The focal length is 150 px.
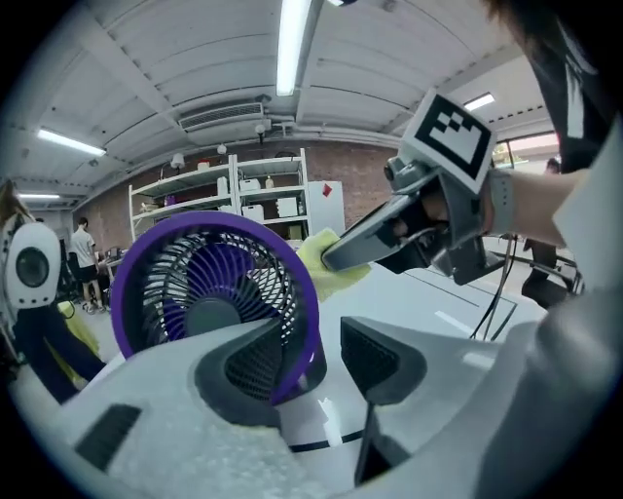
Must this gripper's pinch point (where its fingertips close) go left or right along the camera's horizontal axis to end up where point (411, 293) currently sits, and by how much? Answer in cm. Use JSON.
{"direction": "right", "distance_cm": 22.1}

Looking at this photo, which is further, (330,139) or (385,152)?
(385,152)

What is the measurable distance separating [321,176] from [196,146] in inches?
97.86

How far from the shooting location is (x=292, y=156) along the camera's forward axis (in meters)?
1.945

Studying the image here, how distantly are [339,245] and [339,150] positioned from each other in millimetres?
3249

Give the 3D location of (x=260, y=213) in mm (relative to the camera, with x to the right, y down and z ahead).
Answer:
(-716, -436, 1963)

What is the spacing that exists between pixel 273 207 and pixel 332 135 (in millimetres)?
1742

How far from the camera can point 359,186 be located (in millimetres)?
2904

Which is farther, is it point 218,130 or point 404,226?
point 218,130

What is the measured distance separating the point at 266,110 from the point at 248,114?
466 millimetres

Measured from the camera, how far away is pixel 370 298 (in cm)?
30.4

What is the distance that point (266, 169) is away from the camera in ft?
6.991

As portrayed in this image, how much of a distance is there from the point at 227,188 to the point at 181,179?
0.820 m

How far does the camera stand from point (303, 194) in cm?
209.0

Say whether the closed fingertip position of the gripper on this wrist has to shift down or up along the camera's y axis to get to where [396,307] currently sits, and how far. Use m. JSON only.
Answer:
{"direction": "down", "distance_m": 0.070}

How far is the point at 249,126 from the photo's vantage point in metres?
1.861

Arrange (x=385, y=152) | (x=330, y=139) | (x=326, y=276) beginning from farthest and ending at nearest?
(x=385, y=152), (x=330, y=139), (x=326, y=276)

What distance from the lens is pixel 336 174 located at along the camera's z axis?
2.769 metres

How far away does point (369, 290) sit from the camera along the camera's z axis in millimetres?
338

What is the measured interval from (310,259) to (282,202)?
6.466ft

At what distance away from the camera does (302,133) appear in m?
2.245

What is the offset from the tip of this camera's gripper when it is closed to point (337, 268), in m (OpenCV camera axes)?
(0.019, -0.029, 0.043)

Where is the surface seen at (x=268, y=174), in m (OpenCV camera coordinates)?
(-0.771, -1.241, 2.401)

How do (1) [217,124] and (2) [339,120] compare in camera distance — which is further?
(2) [339,120]

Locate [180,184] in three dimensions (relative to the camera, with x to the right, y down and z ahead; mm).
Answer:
(-2182, -1008, 1864)

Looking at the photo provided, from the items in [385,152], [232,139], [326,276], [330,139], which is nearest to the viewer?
[326,276]

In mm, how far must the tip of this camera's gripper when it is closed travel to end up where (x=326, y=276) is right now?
53
